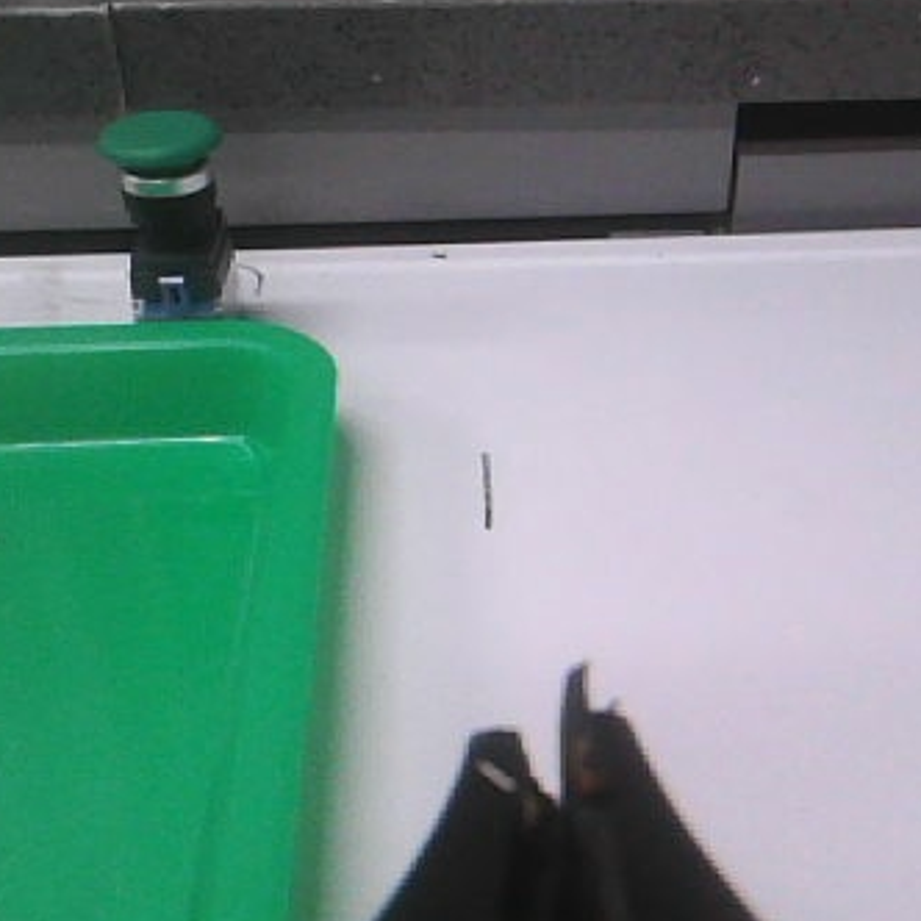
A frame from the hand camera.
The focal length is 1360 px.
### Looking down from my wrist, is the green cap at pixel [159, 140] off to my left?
yes

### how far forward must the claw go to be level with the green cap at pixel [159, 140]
33.8 cm

